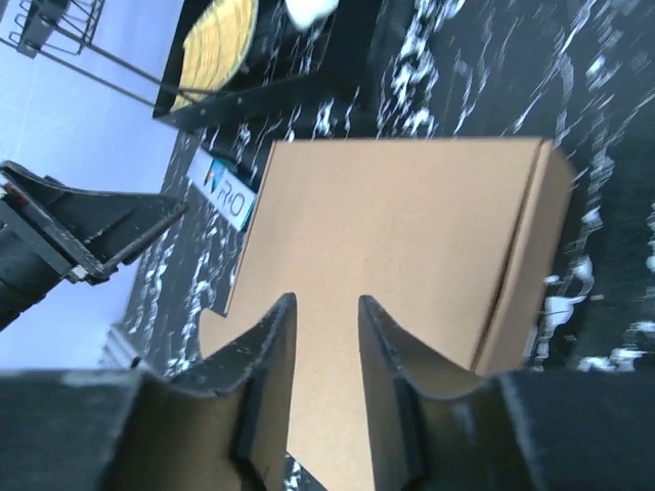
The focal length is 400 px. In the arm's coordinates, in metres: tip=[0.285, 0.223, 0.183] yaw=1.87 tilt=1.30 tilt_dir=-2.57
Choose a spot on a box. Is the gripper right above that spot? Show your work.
Box: at (435, 227)
Going straight down, the gripper lands at: (468, 328)
Gap right in the image ≈ -0.013 m
Gap up in the image ≈ 0.065 m
Image right, in the arm's axes = (cos(yaw), sin(yaw)) = (cos(1.87), sin(1.87)) = (-0.295, 0.956)
Image up, in the arm's axes = (-sin(yaw), cos(yaw)) = (-0.956, -0.295)
Move = gap right × image right + gap up × image up = -0.013 × (-0.295, 0.956) + 0.065 × (-0.956, -0.295) = (-0.058, -0.032) m
New position = tip + move = (0.285, 0.223) + (-0.058, -0.032) = (0.227, 0.191) m
Length of the move = √((-0.058)² + (-0.032)²) = 0.066 m
Lined up (within 0.02 m)? 0.066 ≥ 0.02, so no
